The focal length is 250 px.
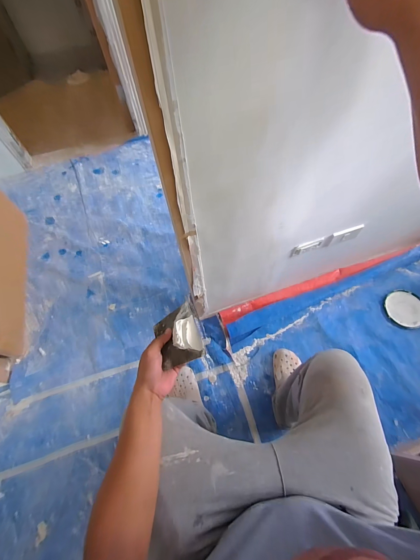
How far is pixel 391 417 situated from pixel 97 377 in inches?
44.06

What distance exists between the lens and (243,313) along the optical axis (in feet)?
3.58

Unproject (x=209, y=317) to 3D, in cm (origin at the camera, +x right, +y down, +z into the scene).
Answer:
(-0.2, 16.3, 109.2)

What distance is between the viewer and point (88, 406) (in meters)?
0.95

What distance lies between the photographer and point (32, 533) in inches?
31.25

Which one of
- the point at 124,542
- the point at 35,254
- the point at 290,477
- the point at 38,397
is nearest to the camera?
the point at 124,542

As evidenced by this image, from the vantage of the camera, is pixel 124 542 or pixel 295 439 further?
pixel 295 439

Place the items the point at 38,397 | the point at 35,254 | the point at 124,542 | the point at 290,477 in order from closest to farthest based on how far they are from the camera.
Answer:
1. the point at 124,542
2. the point at 290,477
3. the point at 38,397
4. the point at 35,254

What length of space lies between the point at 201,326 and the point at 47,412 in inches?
25.49

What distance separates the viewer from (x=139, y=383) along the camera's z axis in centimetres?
47.5

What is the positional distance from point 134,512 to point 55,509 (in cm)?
71.9

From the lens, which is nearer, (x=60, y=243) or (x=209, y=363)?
(x=209, y=363)

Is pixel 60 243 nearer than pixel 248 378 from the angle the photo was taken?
No

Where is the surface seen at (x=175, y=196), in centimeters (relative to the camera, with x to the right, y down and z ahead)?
(-6.6, -15.8, 48.1)

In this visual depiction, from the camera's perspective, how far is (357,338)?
1.03 metres

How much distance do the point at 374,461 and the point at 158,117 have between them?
67.2 cm

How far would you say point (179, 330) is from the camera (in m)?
0.51

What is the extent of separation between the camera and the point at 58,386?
38.61 inches

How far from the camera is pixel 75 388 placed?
97.3cm

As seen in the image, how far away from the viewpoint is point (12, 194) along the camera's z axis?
145.2cm

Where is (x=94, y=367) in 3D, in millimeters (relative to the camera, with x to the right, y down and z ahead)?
(-474, 359, 1040)

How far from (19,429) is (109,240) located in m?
0.85

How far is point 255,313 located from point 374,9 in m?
0.90
